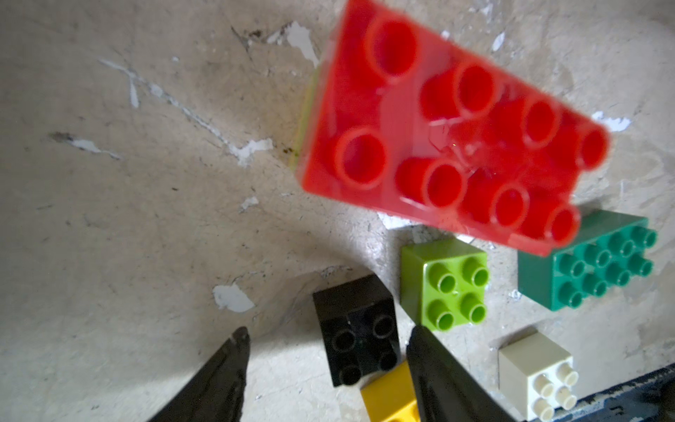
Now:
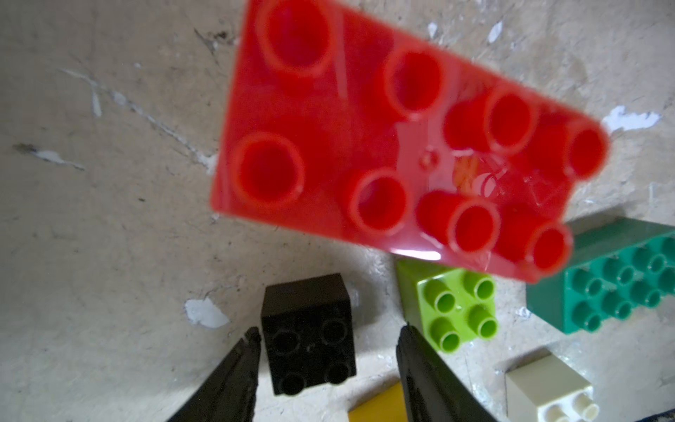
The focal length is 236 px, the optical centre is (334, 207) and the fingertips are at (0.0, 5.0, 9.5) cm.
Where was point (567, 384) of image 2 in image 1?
[552, 355]
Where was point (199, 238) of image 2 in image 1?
[229, 226]
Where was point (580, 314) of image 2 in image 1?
[565, 293]
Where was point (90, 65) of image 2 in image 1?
[129, 57]
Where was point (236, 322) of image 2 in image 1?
[260, 306]
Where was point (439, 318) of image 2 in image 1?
[438, 299]
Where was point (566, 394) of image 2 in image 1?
[551, 364]
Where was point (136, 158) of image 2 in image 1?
[170, 149]
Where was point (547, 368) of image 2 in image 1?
[535, 343]
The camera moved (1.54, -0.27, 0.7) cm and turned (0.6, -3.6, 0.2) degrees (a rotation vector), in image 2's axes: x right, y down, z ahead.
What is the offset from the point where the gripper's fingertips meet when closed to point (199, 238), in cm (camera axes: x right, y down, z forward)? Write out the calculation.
Match in image 1: (229, 226)
Lens distortion: small
With the camera's turn undone = (229, 226) rotated by (-0.6, 3.6, -0.2) degrees = (246, 228)
Parallax in x = 246 - 199 = 47 px
Pixels from centre = 246 - 334 = -88 px
Depth = (focal length * move right - pixels from centre * move ahead) / parallax = (236 * 1.54 - (-88) * 0.7) / 47 = (363.44 - (-61.6)) / 47 = 425.04 / 47 = 9.0 cm
Right of the camera = (x - centre x) * depth / focal length = (199 - 334) * 9.0 / 236 = -5.1 cm
Down from the camera = (y - centre y) * depth / focal length = (238 - 207) * 9.0 / 236 = 1.2 cm
Offset = (right, down, depth) - fingertips = (-5.1, 1.2, 9.0) - (0.0, 5.0, 9.5) = (-5.1, -3.8, -0.5) cm
Between the fingers? no
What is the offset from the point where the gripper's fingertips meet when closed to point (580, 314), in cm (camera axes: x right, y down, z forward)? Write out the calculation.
Match in image 1: (565, 293)
Lens distortion: small
With the camera's turn undone = (565, 293) rotated by (-0.6, 3.6, -0.2) degrees = (597, 301)
Parallax in x = 597 - 580 = 17 px
Pixels from centre = 597 - 334 = 263 px
Depth = (focal length * move right - pixels from centre * move ahead) / parallax = (236 * 1.54 - 263 * 0.7) / 17 = (363.44 - 184.1) / 17 = 179.34 / 17 = 10.5 cm
Right of the camera: about 10.9 cm
Down from the camera: about 4.5 cm
Offset = (right, down, depth) - fingertips = (10.9, 4.5, 10.5) - (0.0, 5.0, 9.5) = (10.9, -0.5, 1.0) cm
Between the fingers? no
